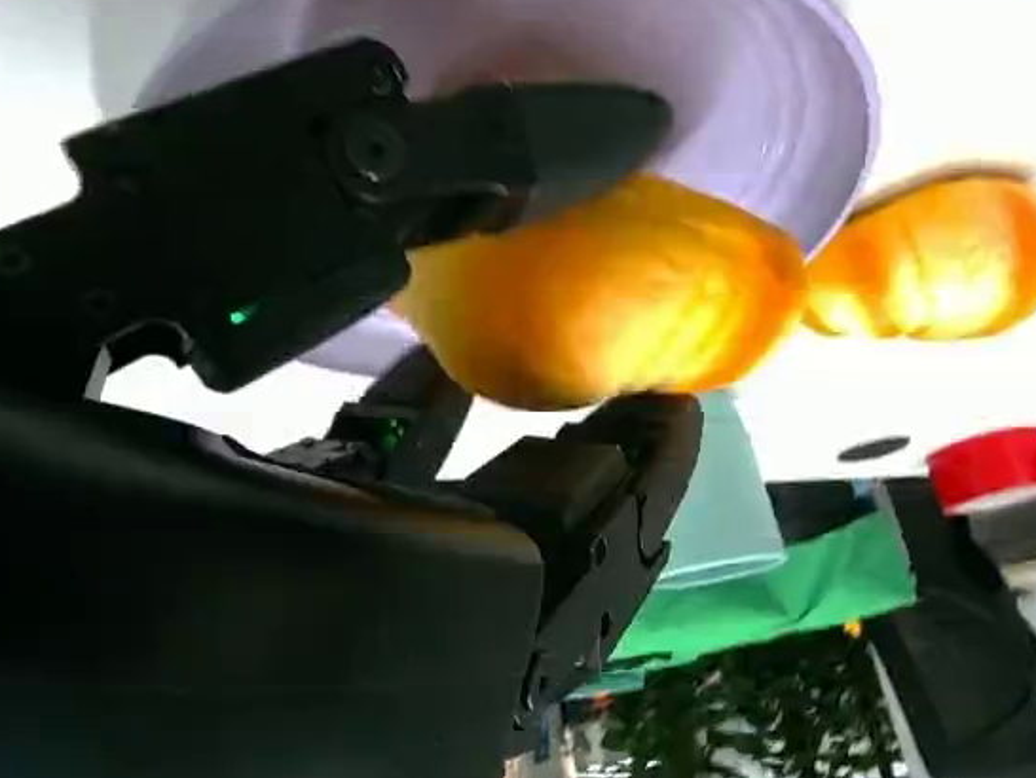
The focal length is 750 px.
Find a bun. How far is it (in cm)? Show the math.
Position in the image: (936, 255)
Endpoints: (931, 175), (931, 340)
Span in pixels = 340 − 175 = 165 px
True span ≈ 6.1 cm
Depth = focal length × true span ÷ span in pixels = 750 × 6.1 ÷ 165 = 27.7 cm
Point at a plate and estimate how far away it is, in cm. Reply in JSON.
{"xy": [689, 27], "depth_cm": 17.5}
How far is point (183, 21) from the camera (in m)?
0.159
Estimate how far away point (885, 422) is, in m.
0.530
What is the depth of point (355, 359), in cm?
26.8
